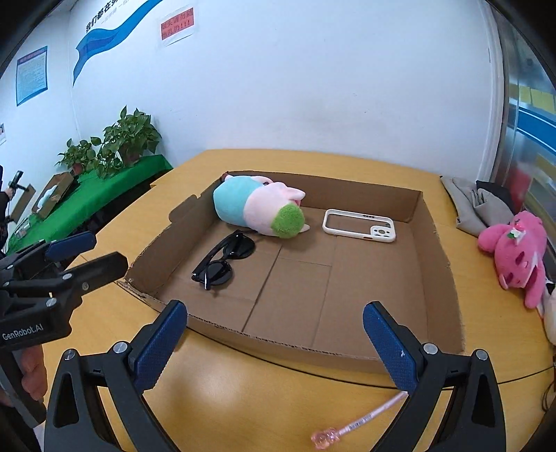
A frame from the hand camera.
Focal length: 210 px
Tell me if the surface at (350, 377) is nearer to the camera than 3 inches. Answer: no
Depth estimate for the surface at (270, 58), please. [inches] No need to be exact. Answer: 25
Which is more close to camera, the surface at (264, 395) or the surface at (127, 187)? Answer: surface at (264, 395)
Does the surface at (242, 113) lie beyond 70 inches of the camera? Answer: no
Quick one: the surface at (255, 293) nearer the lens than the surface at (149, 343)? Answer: no
